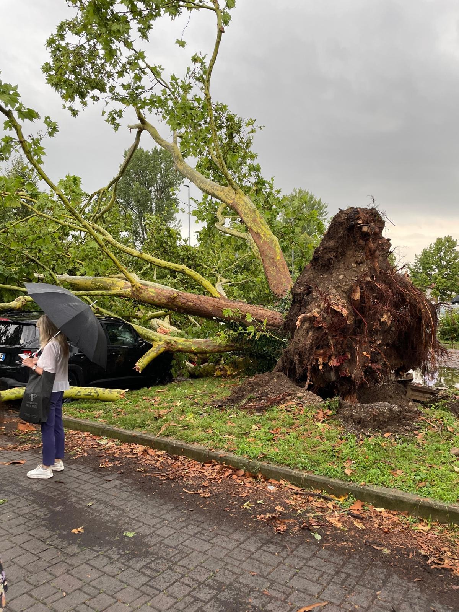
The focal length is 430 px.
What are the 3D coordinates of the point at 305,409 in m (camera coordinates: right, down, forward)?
(1.07, 1.44, 5.99)

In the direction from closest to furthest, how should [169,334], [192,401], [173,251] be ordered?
[192,401], [169,334], [173,251]

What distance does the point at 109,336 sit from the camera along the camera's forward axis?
9266mm

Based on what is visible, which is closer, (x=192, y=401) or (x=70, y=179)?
(x=192, y=401)

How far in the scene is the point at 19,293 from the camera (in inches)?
401

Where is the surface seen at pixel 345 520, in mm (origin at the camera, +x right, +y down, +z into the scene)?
(1018, 1883, 3754)

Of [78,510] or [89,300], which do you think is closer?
[78,510]

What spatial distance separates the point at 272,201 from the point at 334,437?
7922mm

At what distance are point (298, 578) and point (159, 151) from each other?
4823 cm

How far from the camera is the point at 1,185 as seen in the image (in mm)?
7559

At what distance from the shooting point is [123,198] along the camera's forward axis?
4572 cm

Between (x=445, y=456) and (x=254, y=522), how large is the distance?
2.25 m

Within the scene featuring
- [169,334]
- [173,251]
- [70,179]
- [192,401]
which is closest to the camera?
[192,401]

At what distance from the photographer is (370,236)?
21.7 feet

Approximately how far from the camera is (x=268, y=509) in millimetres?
3990

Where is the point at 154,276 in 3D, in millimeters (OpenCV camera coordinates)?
(-2064, -804, 11758)

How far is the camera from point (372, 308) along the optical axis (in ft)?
20.6

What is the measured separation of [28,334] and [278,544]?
5.88 meters

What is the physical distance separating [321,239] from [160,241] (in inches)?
291

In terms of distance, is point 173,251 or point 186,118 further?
point 173,251

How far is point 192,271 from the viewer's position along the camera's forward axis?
398 inches

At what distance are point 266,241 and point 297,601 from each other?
804 cm

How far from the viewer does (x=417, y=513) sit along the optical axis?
12.3ft
